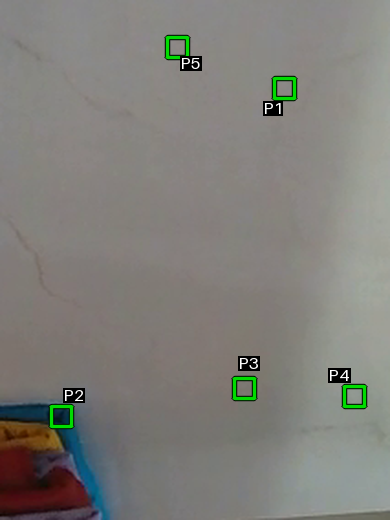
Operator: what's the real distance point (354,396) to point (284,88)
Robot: 32.5 cm
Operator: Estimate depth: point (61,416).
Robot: 58.9 cm
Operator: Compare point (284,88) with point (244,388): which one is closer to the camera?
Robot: Point (284,88)
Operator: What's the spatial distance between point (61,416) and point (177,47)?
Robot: 34.5 cm
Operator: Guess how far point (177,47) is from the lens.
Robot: 34.5 cm
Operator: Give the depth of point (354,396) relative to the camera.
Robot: 60.2 cm
